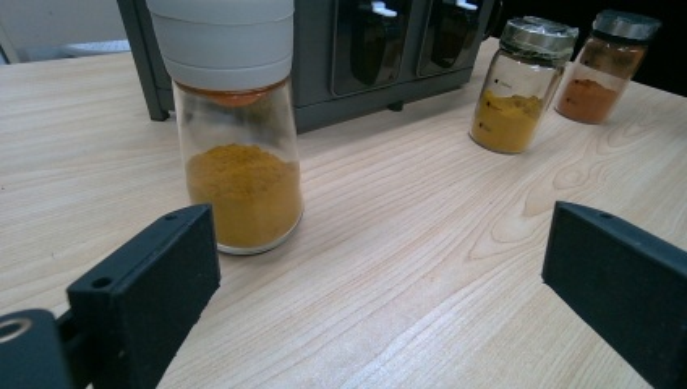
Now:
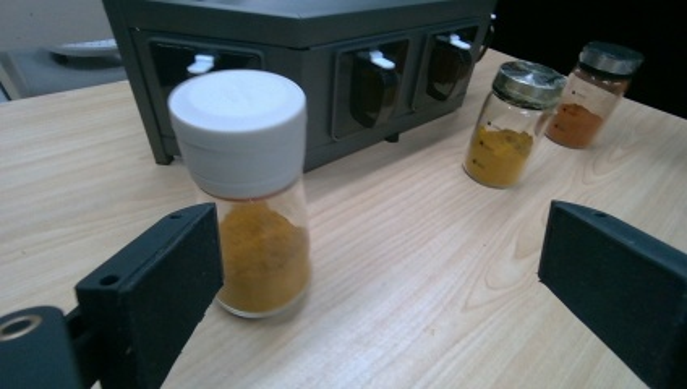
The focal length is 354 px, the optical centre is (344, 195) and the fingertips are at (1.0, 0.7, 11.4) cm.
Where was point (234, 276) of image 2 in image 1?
[214, 197]
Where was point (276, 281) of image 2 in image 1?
[260, 206]
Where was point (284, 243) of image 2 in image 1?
[271, 172]
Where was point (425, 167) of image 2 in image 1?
[429, 133]
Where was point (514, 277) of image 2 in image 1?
[522, 233]
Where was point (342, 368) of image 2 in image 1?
[330, 308]
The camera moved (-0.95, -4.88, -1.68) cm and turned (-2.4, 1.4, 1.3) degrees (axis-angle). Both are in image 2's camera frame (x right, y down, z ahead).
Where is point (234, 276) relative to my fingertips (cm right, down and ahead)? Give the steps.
Same point in image 1: (214, 197)
Lens distortion: small
Corrected for the turn = (214, 197) rotated by (2.4, -1.4, -1.3) degrees = (204, 185)
Parallax in y = 185 - 276 = -91 px
Pixels from centre = 185 - 195 = -10 px
Depth = (focal length * move down - pixels from centre * move ahead) / parallax = (354 * (-4.88) - (-10) * (-1.68)) / (-91) = (-1727.52 - 16.8) / (-91) = -1744.32 / (-91) = 19.2 cm
Right of the camera = (x - centre x) * depth / focal length = (234 - 344) * 19.2 / 354 = -6.0 cm
Down from the camera = (y - centre y) * depth / focal length = (276 - 195) * 19.2 / 354 = 4.4 cm
Offset = (right, down, depth) - fingertips = (-6.0, 4.4, 19.2) - (1.0, 0.7, 11.4) = (-7.0, 3.7, 7.8) cm
Would closing now pinch that exact spot? no
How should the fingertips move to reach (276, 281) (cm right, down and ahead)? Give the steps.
Same point in image 1: (260, 206)
Lens distortion: small
Corrected for the turn = (260, 206) rotated by (2.4, -1.4, -1.3) degrees = (251, 193)
Parallax in y = 193 - 281 = -88 px
Pixels from centre = 193 - 195 = -2 px
Depth = (focal length * move down - pixels from centre * move ahead) / parallax = (354 * (-4.88) - (-2) * (-1.68)) / (-88) = (-1727.52 - 3.36) / (-88) = -1730.88 / (-88) = 19.7 cm
Right of the camera = (x - centre x) * depth / focal length = (276 - 344) * 19.7 / 354 = -3.8 cm
Down from the camera = (y - centre y) * depth / focal length = (281 - 195) * 19.7 / 354 = 4.8 cm
Offset = (right, down, depth) - fingertips = (-3.8, 4.8, 19.7) - (1.0, 0.7, 11.4) = (-4.8, 4.1, 8.3) cm
Would closing now pinch that exact spot? no
